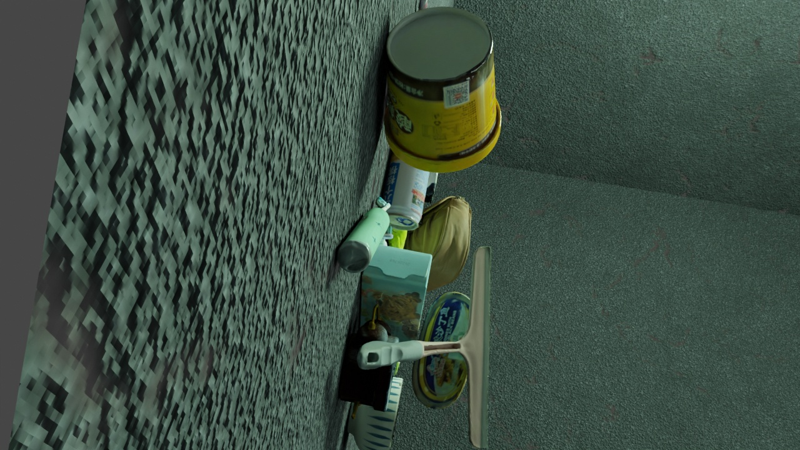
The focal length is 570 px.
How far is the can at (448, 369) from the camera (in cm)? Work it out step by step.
Edges: (443, 293), (437, 408)
Actual span parallel to the image plane ≈ 14.7 cm
Apparent span = √((443 − 437)² + (408 − 293)²) = 115 px
Distance from the camera = focal length × actual span / apparent span = 570 × 14.7 / 115 = 72.9 cm
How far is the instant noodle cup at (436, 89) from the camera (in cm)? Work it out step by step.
Edges: (442, 7), (442, 172)
Actual span parallel to the image plane ≈ 15.6 cm
Apparent span = 172 − 7 = 165 px
Distance from the camera = focal length × actual span / apparent span = 570 × 15.6 / 165 = 53.9 cm
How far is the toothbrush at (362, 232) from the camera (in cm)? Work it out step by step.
Edges: (390, 204), (343, 269)
Actual span parallel to the image plane ≈ 7.5 cm
Apparent span = √((390 − 343)² + (269 − 204)²) = 80 px
Distance from the camera = focal length × actual span / apparent span = 570 × 7.5 / 80 = 53.4 cm
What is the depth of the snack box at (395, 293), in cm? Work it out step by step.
Edges: (415, 252), (399, 341)
Actual span parallel to the image plane ≈ 11.1 cm
Apparent span = √((415 − 399)² + (341 − 252)²) = 90 px
Distance from the camera = focal length × actual span / apparent span = 570 × 11.1 / 90 = 70.3 cm
